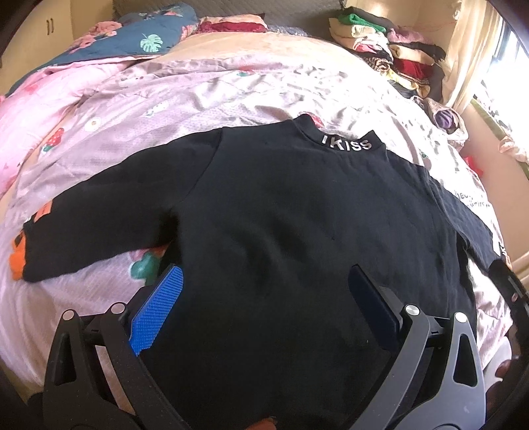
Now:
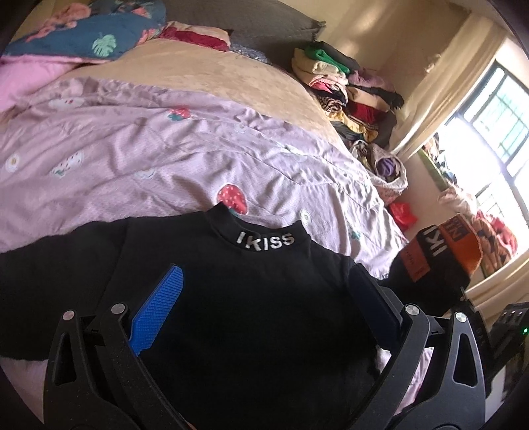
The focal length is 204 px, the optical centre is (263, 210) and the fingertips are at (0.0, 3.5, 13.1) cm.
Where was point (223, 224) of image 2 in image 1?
[308, 128]
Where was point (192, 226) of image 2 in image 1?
[282, 130]
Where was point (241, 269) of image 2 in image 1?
[330, 161]
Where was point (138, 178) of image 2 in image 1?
[224, 108]
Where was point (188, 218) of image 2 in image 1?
[277, 124]
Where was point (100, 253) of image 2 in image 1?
[197, 150]
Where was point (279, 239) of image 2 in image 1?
[358, 144]
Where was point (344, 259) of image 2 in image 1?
[419, 168]
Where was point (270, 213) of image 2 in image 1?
[346, 129]
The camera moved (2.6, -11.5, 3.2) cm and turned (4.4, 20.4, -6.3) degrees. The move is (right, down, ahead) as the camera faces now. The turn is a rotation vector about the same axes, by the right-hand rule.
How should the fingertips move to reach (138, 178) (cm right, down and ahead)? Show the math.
In image 1: (224, 108)
Lens distortion: too large to triangulate
Estimated depth: about 25.2 cm
Right of the camera: about -18.2 cm
Down from the camera: about -4.7 cm
Offset = (right, down, depth) - fingertips = (-18.2, -4.7, 25.2) - (0.0, 3.5, 13.1) = (-18.2, -8.2, 12.1) cm
Would closing now pinch that exact spot? no
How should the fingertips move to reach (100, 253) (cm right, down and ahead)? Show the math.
In image 1: (197, 150)
Lens distortion: too large to triangulate
Estimated depth: about 16.5 cm
Right of the camera: about -17.8 cm
Down from the camera: about 4.6 cm
Offset = (right, down, depth) - fingertips = (-17.8, 4.6, 16.5) - (0.0, 3.5, 13.1) = (-17.8, 1.1, 3.4) cm
Would closing now pinch that exact spot? no
